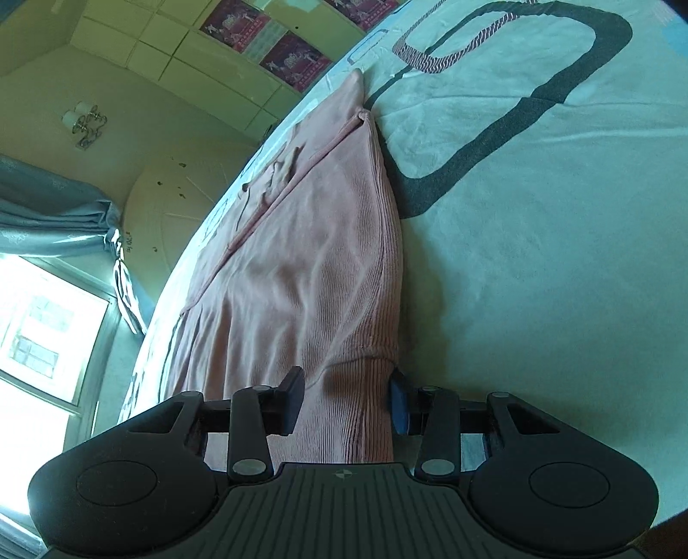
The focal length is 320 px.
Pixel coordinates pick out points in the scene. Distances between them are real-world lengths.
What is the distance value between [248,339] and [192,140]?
2264 millimetres

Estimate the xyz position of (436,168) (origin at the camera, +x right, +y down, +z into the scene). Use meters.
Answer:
(0.058, -0.081, 0.185)

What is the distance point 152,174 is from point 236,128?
1226 mm

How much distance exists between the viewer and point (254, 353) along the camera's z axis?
259 millimetres

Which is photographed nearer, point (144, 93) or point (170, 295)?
point (170, 295)

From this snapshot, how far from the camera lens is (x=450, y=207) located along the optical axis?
0.163 m

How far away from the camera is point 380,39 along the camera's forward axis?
0.456 m

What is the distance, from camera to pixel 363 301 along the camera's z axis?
174mm

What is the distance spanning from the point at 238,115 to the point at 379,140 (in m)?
2.704

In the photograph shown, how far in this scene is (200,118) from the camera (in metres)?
2.149

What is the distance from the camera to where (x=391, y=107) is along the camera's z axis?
0.285 m

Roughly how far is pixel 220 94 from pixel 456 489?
2.936 metres

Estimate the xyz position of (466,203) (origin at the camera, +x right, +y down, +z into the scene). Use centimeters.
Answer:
(6.4, -4.9, 15.5)

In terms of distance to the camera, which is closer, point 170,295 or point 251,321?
point 251,321

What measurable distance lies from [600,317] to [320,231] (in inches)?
8.47

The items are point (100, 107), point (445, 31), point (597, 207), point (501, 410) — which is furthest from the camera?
point (100, 107)

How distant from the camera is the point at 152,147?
5.446ft

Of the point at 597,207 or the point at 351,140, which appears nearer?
the point at 597,207

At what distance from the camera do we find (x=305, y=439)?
0.160m

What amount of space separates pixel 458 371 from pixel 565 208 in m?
0.084

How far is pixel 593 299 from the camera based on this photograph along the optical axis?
3.56 inches

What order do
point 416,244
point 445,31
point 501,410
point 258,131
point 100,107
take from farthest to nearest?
point 258,131 > point 100,107 > point 445,31 > point 416,244 > point 501,410

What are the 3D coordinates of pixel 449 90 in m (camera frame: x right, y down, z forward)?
(0.085, -0.168, 0.211)
